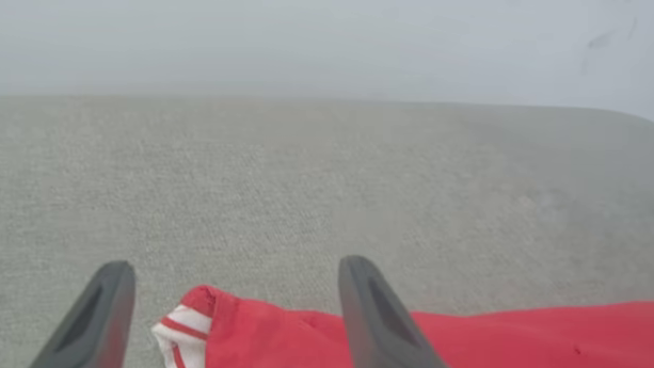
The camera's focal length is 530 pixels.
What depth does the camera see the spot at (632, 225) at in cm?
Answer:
44.0 centimetres
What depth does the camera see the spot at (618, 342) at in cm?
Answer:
30.4 centimetres
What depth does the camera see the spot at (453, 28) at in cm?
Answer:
74.5 centimetres
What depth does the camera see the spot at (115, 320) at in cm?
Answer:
8.3 centimetres
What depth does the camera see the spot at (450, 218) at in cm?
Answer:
38.1 centimetres
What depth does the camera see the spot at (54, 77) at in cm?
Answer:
57.4 centimetres
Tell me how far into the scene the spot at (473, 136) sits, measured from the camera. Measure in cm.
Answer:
50.0 centimetres
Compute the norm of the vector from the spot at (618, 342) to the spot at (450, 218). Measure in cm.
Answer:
12.7 centimetres
